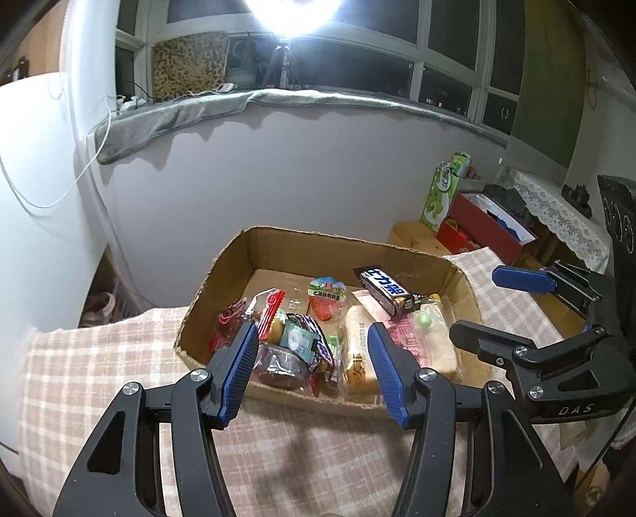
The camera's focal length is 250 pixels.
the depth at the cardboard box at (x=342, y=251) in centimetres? About 27.5 cm
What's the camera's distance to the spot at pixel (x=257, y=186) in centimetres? About 61.7 cm
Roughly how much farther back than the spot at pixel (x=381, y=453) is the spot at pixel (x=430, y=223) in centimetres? About 72.4 cm
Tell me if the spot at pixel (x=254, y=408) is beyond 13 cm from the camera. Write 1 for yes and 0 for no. 1
